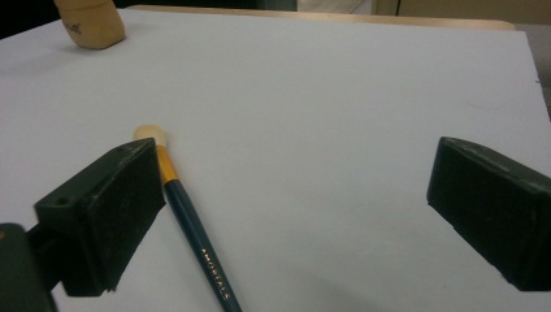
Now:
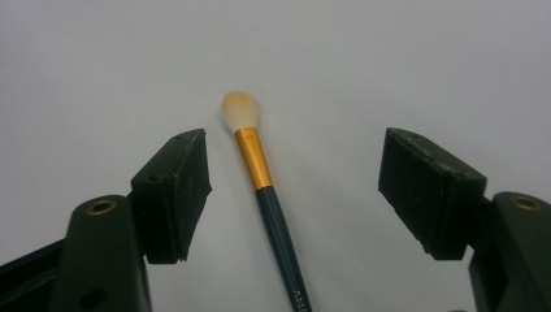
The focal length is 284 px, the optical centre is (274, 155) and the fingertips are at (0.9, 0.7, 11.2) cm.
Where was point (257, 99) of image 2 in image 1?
[167, 130]
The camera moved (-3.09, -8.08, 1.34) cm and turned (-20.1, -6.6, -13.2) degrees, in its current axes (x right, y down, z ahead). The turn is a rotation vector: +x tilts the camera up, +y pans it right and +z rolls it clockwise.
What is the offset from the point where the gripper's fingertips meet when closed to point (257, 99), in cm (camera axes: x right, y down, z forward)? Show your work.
Same point in image 1: (167, 130)
Lens distortion: small
Corrected for the turn = (167, 130) rotated by (20.1, 6.6, 13.2) degrees = (214, 3)
Parallax in y = 3 - 99 = -96 px
Pixels from centre = 3 - 155 = -152 px
Depth = (focal length * move down - pixels from centre * move ahead) / parallax = (284 * (-8.08) - (-152) * 1.34) / (-96) = (-2294.72 - (-203.68)) / (-96) = -2091.04 / (-96) = 21.8 cm
Right of the camera = (x - centre x) * depth / focal length = (257 - 274) * 21.8 / 284 = -1.3 cm
Down from the camera = (y - centre y) * depth / focal length = (99 - 155) * 21.8 / 284 = -4.3 cm
Offset = (right, down, depth) - fingertips = (-1.3, -4.3, 21.8) - (0.9, 0.7, 11.2) = (-2.2, -5.0, 10.6) cm
Between the fingers? no
